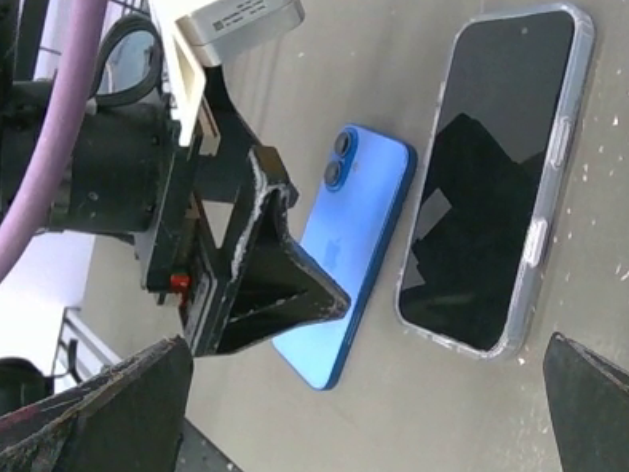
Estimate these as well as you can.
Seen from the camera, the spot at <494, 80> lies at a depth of 27 centimeters.
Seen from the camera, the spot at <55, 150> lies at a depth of 16 centimeters.
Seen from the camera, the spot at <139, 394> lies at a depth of 12 centimeters.
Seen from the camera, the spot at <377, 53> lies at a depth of 37 centimeters.
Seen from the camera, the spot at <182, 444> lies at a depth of 49 centimeters.
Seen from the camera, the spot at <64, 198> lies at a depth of 25 centimeters.
